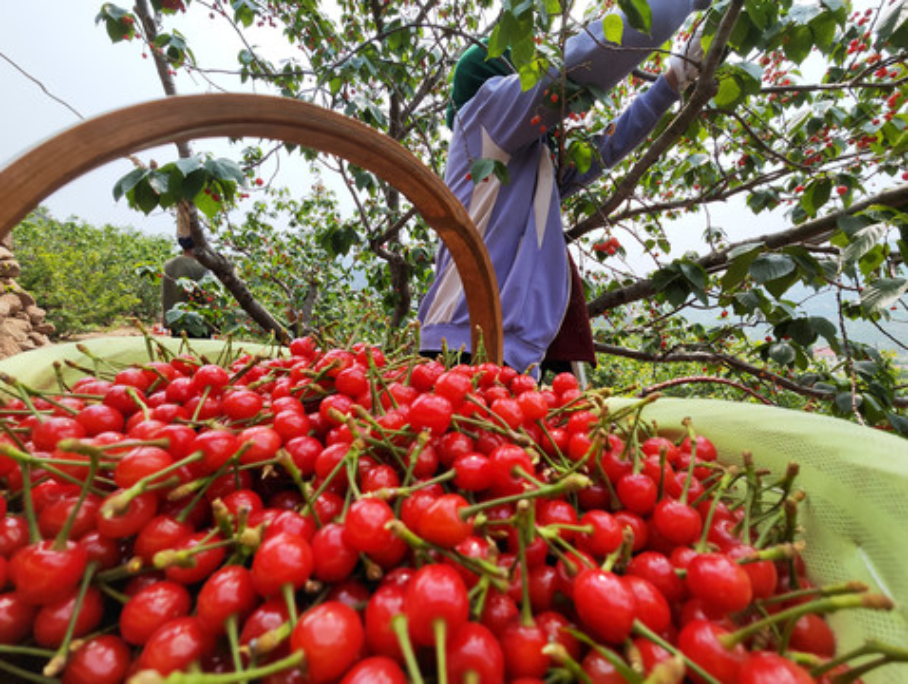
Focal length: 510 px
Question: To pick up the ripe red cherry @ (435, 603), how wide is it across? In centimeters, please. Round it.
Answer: It measures about 2cm.

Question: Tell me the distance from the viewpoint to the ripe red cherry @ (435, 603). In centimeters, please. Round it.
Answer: Its depth is about 11cm.

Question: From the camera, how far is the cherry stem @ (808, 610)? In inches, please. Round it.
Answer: It's 4in away.

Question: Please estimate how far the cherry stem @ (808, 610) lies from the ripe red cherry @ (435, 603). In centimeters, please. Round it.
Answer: Looks like 8cm.

